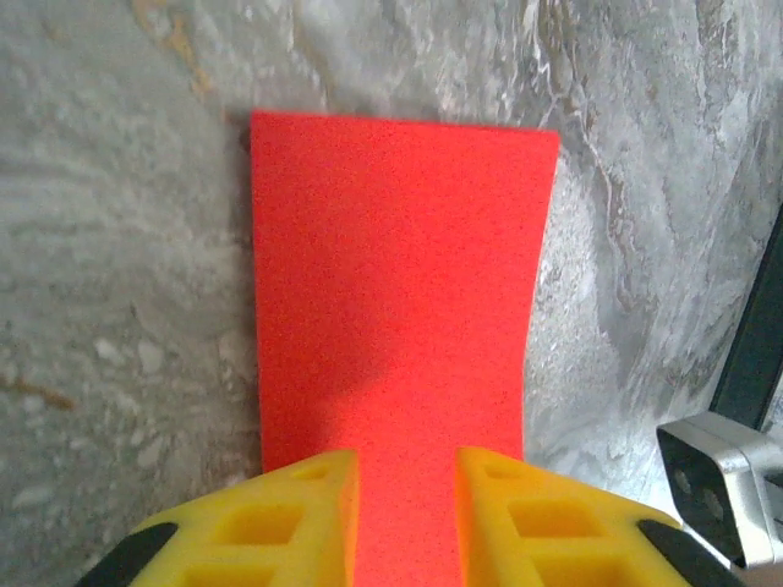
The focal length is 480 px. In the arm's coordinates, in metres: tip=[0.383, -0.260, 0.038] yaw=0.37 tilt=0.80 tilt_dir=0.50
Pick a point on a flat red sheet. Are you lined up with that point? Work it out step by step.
Flat red sheet: pixel (399, 280)
Spot straight below the gripper: (349, 437)
Gap right in the image ≈ 0.013 m
Gap up in the image ≈ 0.034 m
Image right, in the arm's axes = (cos(yaw), sin(yaw)) = (cos(0.37), sin(0.37)) = (0.932, 0.362)
Image up, in the arm's axes = (-sin(yaw), cos(yaw)) = (-0.362, 0.932)
Move = gap right × image right + gap up × image up = 0.013 × (0.932, 0.362) + 0.034 × (-0.362, 0.932) = (0.000, 0.036) m
Goal = tip + move = (0.383, -0.260) + (0.000, 0.036) = (0.383, -0.224) m
Length of the move = √(0.000² + 0.036²) = 0.036 m
Lined up (within 0.02 m)? 0.036 ≥ 0.02, so no
